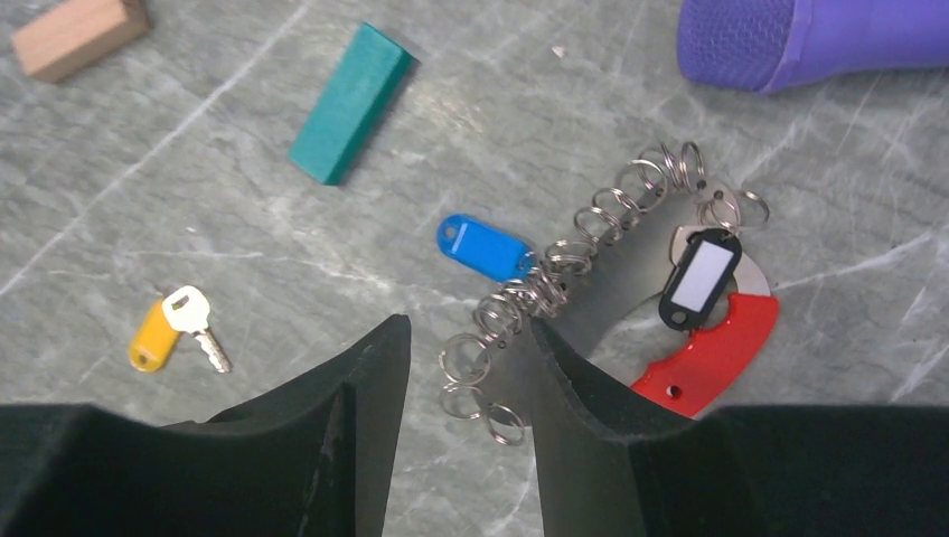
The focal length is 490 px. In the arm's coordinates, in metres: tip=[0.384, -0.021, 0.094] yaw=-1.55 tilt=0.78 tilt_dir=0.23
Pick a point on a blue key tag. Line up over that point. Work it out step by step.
Blue key tag: at (476, 245)
Going straight down, the gripper lands at: (509, 286)
Offset right in the picture ≈ -0.016 m
Offset up in the picture ≈ 0.019 m
Picture right, in the arm's axes = (cos(yaw), sin(yaw)) = (cos(-1.55), sin(-1.55)) = (0.021, -1.000)
Picture up, in the arm's axes = (-sin(yaw), cos(yaw)) = (1.000, 0.021)
Move = offset right × picture right + offset up × picture up = -0.016 × (0.021, -1.000) + 0.019 × (1.000, 0.021) = (0.019, 0.016) m
Goal = tip + move = (0.384, -0.021) + (0.019, 0.016) = (0.403, -0.005) m
Length of the move = √(0.019² + 0.016²) = 0.025 m
Lined up to begin with (within 0.02 m)? 0.025 ≥ 0.02, so no
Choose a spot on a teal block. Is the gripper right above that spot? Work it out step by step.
Teal block: at (370, 72)
Going straight down, the gripper lands at: (509, 286)
Offset right in the picture ≈ -0.064 m
Offset up in the picture ≈ 0.100 m
Picture right, in the arm's axes = (cos(yaw), sin(yaw)) = (cos(-1.55), sin(-1.55)) = (0.021, -1.000)
Picture up, in the arm's axes = (-sin(yaw), cos(yaw)) = (1.000, 0.021)
Move = offset right × picture right + offset up × picture up = -0.064 × (0.021, -1.000) + 0.100 × (1.000, 0.021) = (0.099, 0.066) m
Goal = tip + move = (0.384, -0.021) + (0.099, 0.066) = (0.483, 0.045) m
Length of the move = √(0.099² + 0.066²) = 0.119 m
Lined up (within 0.02 m)? 0.119 ≥ 0.02, so no
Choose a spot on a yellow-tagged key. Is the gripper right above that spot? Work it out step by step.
Yellow-tagged key: at (149, 349)
Going straight down, the gripper lands at: (509, 286)
Offset right in the picture ≈ -0.213 m
Offset up in the picture ≈ -0.044 m
Picture right, in the arm's axes = (cos(yaw), sin(yaw)) = (cos(-1.55), sin(-1.55)) = (0.021, -1.000)
Picture up, in the arm's axes = (-sin(yaw), cos(yaw)) = (1.000, 0.021)
Move = offset right × picture right + offset up × picture up = -0.213 × (0.021, -1.000) + (-0.044) × (1.000, 0.021) = (-0.048, 0.212) m
Goal = tip + move = (0.384, -0.021) + (-0.048, 0.212) = (0.336, 0.191) m
Length of the move = √((-0.048)² + 0.212²) = 0.217 m
Lined up (within 0.02 m)? 0.217 ≥ 0.02, so no
